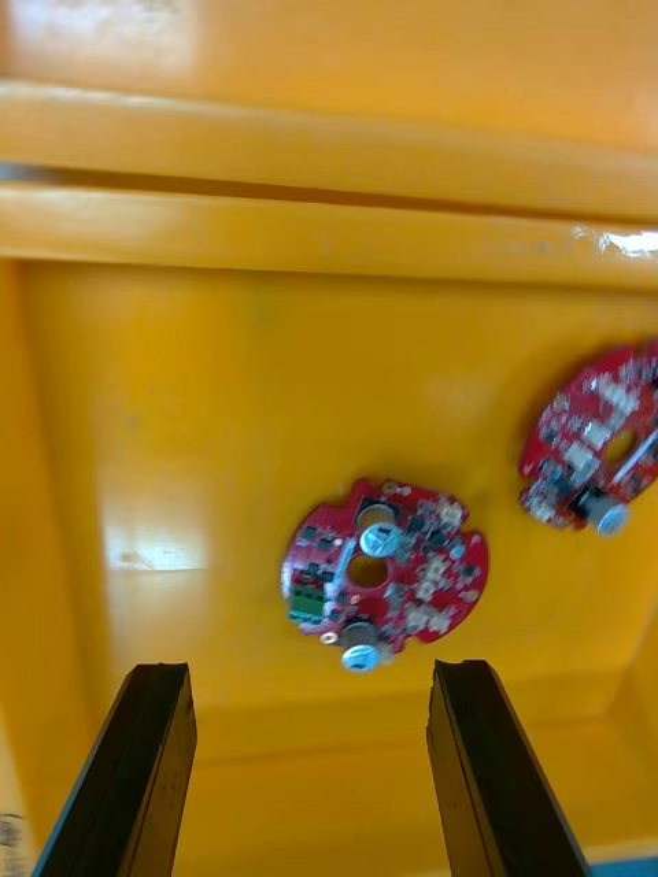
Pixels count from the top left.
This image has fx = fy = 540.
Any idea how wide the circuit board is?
91 mm

